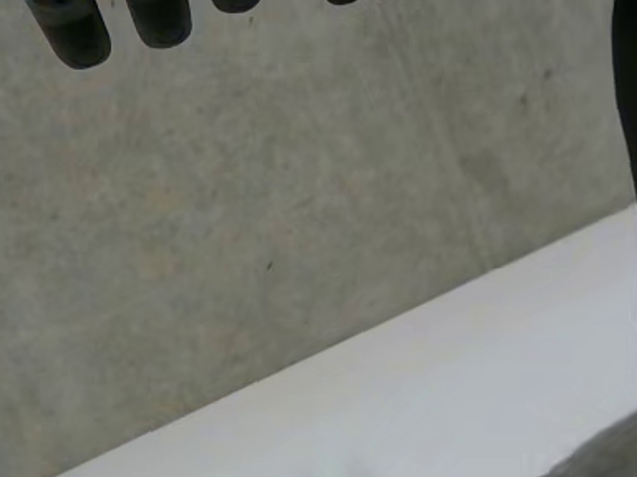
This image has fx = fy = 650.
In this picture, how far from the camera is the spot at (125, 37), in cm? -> 60.4
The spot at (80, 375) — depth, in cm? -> 61.7
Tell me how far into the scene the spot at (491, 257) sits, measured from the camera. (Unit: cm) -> 67.3
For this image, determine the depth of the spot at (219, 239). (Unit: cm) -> 62.9
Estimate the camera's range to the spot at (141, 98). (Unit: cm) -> 61.0
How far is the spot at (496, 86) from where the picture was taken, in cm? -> 66.3
